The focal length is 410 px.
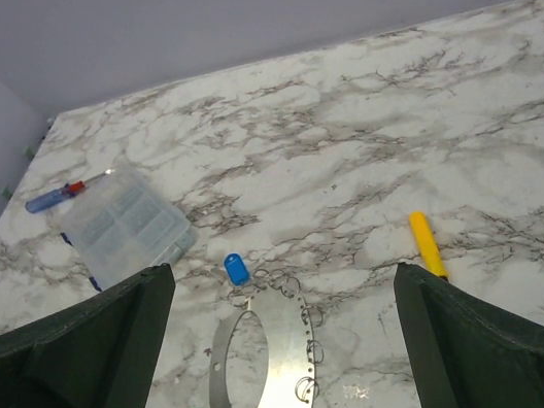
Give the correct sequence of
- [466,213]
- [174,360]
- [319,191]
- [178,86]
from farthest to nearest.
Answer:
[178,86], [319,191], [174,360], [466,213]

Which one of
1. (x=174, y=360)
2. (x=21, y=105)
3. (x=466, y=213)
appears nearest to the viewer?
(x=466, y=213)

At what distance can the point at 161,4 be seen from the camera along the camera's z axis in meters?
0.681

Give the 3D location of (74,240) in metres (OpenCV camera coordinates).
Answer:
(-0.279, 0.052, 0.585)

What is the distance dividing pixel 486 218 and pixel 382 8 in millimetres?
384

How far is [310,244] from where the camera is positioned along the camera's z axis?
0.470 meters

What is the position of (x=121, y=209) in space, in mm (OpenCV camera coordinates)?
(-215, 9, 589)

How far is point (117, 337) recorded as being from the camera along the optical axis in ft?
0.352

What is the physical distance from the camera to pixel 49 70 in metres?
0.839

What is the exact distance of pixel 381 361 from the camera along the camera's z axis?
368 mm

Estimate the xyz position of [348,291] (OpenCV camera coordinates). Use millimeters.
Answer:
(81, 92, 419)

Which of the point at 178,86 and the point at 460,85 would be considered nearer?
the point at 460,85

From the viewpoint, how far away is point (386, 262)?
0.420 metres

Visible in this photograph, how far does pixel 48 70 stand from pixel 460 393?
948 millimetres

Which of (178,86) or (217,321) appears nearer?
(217,321)

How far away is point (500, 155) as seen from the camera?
1.429ft

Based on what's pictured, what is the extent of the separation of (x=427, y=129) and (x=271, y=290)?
0.274 meters

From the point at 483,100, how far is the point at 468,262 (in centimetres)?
22.0

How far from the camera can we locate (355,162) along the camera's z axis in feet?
1.676

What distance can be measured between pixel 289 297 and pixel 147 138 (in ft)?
1.405

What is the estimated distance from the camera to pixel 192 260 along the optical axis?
1.738ft

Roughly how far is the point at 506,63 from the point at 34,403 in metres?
0.591

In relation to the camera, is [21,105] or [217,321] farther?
[21,105]
